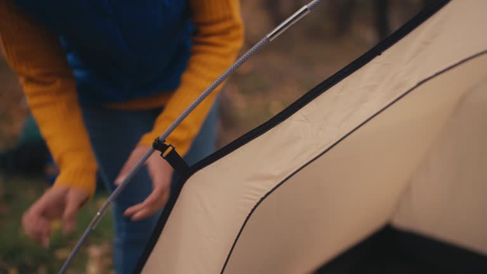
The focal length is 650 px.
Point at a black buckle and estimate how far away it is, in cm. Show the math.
Position in the image: (171, 156)
Edge pixels: (155, 139), (187, 172)
Span in pixels = sqrt((187 - 155)^2 + (172 - 139)^2) = 46 px
Actual span: about 7.0 cm
Depth = focal length * actual span / span in pixels = 650 * 7.0 / 46 = 98.9 cm
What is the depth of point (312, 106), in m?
0.981
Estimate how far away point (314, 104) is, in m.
0.980
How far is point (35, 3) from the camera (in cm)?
95.5
